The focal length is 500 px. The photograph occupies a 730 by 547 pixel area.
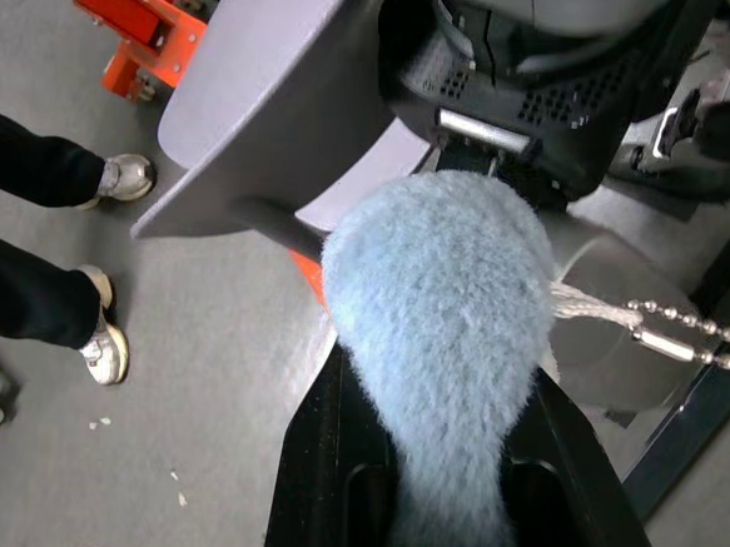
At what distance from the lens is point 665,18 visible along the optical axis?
0.616 feet

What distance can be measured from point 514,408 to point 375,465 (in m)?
0.020

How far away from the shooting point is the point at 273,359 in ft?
3.330

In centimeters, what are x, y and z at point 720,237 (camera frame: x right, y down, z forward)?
(51.4, -5.3, 70.9)

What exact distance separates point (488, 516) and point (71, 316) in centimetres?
115.6

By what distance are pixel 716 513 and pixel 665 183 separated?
45.2cm

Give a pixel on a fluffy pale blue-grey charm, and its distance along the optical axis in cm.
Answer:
(433, 321), 6.6 cm

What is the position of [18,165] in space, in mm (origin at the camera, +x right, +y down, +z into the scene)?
(-685, -213, 974)

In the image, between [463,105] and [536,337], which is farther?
[463,105]

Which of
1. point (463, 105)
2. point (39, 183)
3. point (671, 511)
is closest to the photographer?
point (463, 105)

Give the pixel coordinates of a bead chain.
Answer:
(713, 327)

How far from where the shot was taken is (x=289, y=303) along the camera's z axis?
1.007 metres

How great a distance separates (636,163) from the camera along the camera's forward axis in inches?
27.21

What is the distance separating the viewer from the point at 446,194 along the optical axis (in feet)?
0.248

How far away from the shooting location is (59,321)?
1.015 metres

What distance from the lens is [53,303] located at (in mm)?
997

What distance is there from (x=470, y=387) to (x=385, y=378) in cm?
1.1

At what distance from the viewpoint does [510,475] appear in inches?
2.47

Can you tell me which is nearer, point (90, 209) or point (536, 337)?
point (536, 337)
